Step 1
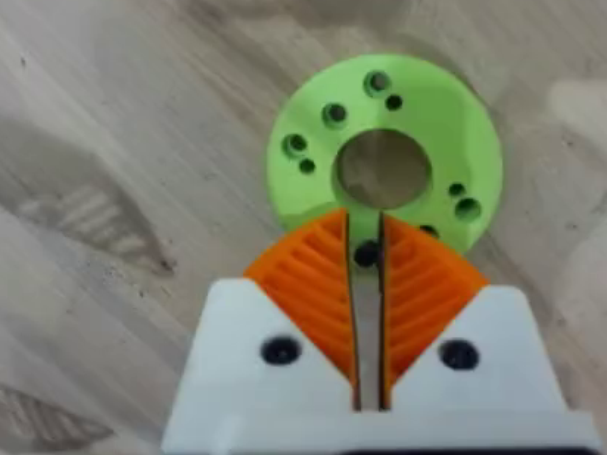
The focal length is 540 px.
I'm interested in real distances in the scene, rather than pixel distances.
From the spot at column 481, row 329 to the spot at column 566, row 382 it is 13.7 cm.
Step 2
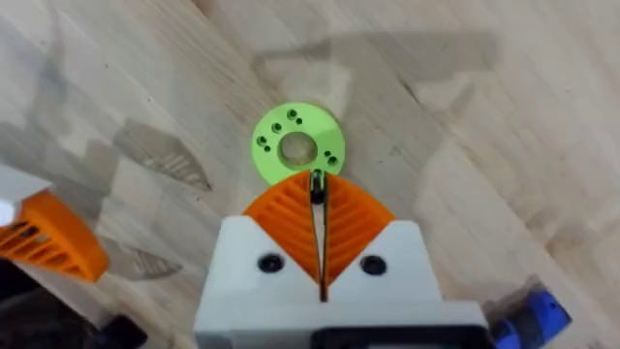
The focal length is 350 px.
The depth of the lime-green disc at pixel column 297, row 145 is 35.0 cm.
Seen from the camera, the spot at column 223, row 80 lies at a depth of 33.7 cm.
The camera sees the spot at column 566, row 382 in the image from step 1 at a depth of 24.0 cm.
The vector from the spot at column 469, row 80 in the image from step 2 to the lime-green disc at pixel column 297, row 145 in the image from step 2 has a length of 17.1 cm.
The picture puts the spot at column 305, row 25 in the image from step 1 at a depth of 20.5 cm.
